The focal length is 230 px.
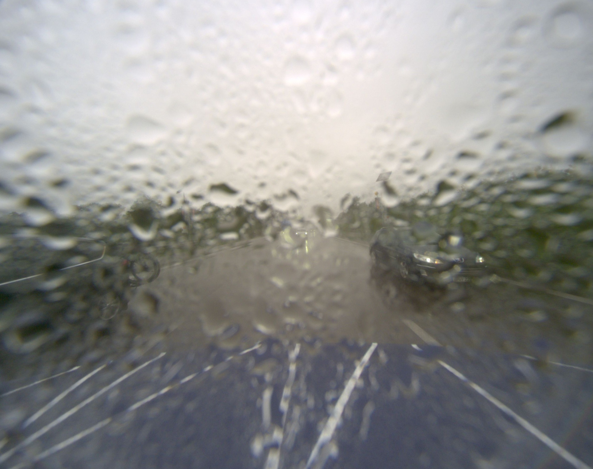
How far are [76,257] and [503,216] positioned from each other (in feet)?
37.7

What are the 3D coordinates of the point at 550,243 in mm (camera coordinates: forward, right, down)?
(5907, 6757, 240)

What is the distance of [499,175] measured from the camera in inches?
1199

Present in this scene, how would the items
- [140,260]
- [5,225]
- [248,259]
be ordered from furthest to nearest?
1. [5,225]
2. [248,259]
3. [140,260]

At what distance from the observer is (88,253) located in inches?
150

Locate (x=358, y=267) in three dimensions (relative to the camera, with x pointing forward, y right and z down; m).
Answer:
(10.49, 2.91, 1.54)

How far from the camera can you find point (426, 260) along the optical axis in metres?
7.42

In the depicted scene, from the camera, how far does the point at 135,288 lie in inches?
200

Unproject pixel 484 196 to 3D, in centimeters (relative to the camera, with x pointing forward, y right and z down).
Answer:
(3555, 3001, -601)

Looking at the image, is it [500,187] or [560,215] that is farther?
[500,187]

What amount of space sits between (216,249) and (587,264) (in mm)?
20117

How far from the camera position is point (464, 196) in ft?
135

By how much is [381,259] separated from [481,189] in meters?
38.4

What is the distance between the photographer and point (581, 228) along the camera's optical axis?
5.48m

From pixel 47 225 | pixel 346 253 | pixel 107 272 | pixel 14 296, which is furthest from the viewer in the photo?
pixel 47 225

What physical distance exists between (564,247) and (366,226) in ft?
62.0

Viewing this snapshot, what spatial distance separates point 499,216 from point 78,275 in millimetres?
11615

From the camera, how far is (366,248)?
31.1 ft

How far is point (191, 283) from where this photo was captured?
23.5 ft

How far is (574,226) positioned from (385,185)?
15433mm

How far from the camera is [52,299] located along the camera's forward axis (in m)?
3.06

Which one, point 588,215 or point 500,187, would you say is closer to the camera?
point 588,215
